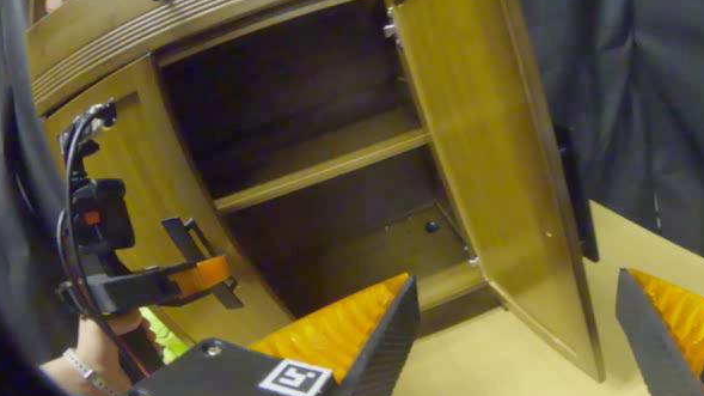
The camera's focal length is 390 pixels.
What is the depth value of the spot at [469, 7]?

8.1 inches

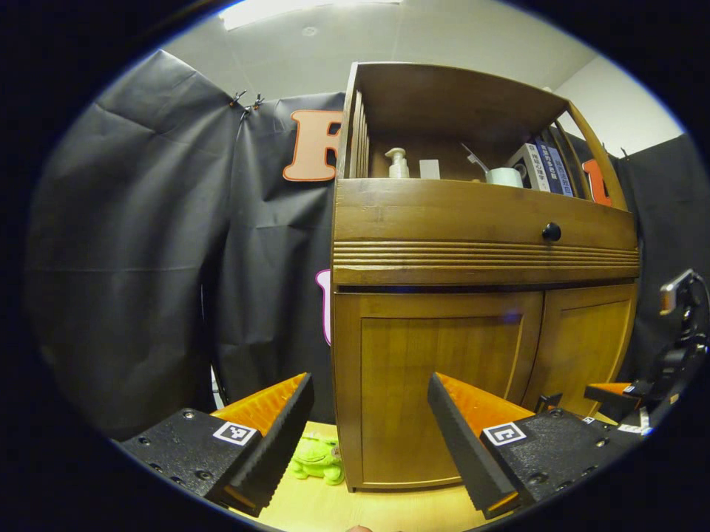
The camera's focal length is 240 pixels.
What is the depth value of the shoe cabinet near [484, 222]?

9.1 inches

